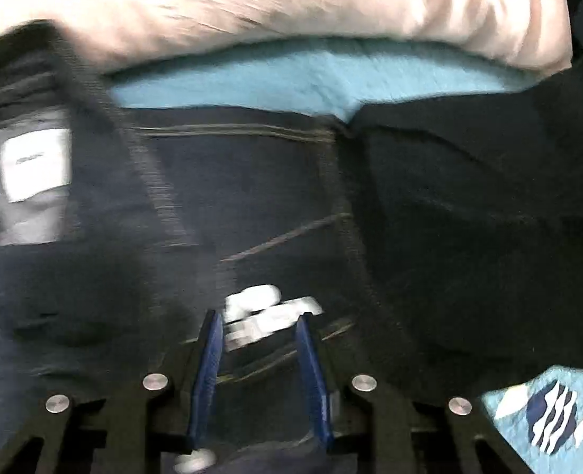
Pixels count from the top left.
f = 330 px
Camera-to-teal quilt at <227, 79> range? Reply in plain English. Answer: The camera is 23.6cm from the teal quilt at <227, 79>.
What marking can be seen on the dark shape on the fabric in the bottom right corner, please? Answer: White stripes
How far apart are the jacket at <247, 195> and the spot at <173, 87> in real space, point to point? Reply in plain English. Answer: I get 11.6cm.
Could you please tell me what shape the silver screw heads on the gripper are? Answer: Round
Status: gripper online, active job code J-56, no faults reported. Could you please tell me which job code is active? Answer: The active job code is J-56.
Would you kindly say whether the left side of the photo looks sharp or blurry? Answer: The left side of the photo looks blurry.
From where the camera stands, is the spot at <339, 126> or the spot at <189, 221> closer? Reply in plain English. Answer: The spot at <189, 221> is closer to the camera.
